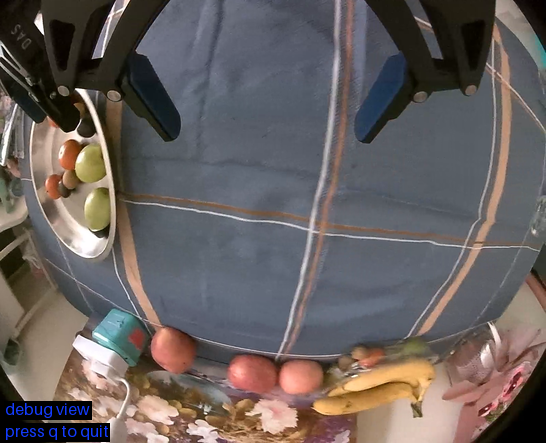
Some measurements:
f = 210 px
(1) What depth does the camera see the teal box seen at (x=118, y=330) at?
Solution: 23.7 cm
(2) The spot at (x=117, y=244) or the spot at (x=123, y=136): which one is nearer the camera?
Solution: the spot at (x=123, y=136)
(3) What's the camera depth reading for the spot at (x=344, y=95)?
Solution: 13.5 cm
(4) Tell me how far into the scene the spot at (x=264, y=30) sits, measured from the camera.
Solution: 12.1 cm
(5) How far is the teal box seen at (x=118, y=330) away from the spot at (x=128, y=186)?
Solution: 26.2 cm
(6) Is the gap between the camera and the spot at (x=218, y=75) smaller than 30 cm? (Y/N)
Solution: Y
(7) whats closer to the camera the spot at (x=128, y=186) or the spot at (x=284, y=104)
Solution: the spot at (x=284, y=104)
